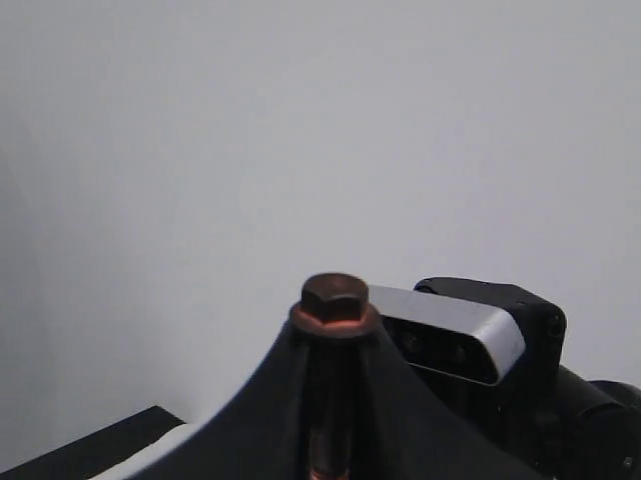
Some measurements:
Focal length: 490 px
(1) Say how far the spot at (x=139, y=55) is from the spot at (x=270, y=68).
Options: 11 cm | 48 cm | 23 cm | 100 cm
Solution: 23 cm
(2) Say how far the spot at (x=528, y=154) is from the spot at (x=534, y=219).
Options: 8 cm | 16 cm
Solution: 8 cm
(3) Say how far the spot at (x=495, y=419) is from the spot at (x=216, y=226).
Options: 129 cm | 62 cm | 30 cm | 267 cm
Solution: 62 cm
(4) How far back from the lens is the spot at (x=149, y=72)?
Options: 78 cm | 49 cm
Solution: 78 cm
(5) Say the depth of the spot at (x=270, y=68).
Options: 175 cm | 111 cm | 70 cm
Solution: 70 cm
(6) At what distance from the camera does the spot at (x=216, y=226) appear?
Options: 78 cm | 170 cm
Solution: 78 cm
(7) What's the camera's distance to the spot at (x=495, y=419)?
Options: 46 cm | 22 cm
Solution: 22 cm
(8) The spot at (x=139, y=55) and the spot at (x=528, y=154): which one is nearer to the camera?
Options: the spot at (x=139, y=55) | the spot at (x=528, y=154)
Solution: the spot at (x=528, y=154)
